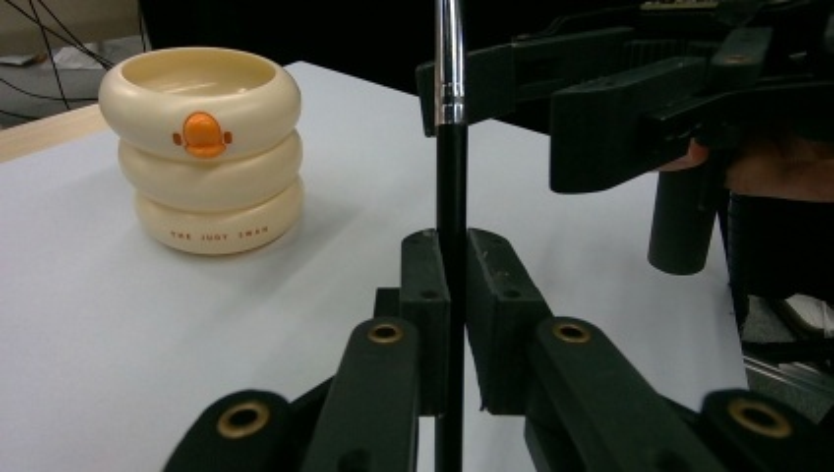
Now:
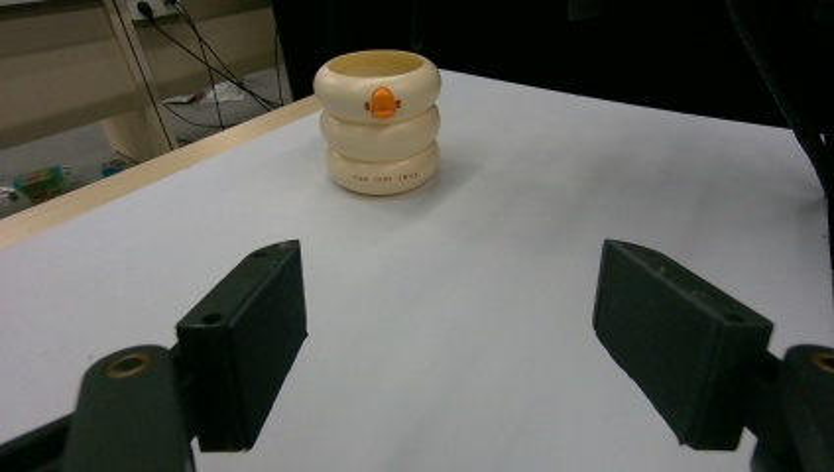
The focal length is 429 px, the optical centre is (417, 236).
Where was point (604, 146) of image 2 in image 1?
[506, 183]
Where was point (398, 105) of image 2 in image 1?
[228, 139]
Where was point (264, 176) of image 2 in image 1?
[41, 216]
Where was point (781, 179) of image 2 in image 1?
hidden
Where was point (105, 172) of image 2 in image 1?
out of view
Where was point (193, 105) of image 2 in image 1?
[31, 69]
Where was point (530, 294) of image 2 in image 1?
hidden
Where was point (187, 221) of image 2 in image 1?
out of view
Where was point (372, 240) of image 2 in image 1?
[190, 334]
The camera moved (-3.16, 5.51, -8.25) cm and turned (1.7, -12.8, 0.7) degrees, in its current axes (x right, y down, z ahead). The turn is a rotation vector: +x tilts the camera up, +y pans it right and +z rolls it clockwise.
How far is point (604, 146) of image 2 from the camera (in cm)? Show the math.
Match in image 1: (506, 183)
Lens distortion: small
With the camera's turn undone = (506, 183) rotated by (-1.7, 12.8, -0.7) degrees = (612, 191)
Parallax in y = 191 - 146 = 45 px
Pixels from centre = 191 - 236 = -45 px
Depth = (focal length * move down - pixels from centre * move ahead) / parallax = (429 * 5.51 - (-45) * (-8.25)) / 45 = (2363.79 - 371.25) / 45 = 1992.54 / 45 = 44.3 cm
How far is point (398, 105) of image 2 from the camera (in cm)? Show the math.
Match in image 1: (228, 139)
Lens distortion: small
With the camera's turn undone = (228, 139) rotated by (-1.7, 12.8, -0.7) degrees = (334, 160)
Parallax in x = 334 - 398 = -64 px
Pixels from centre = 334 - 417 = -83 px
Depth = (focal length * move right - pixels from centre * move ahead) / parallax = (429 * (-3.16) - (-83) * (-8.25)) / (-64) = (-1355.64 - 684.75) / (-64) = -2040.39 / (-64) = 31.9 cm
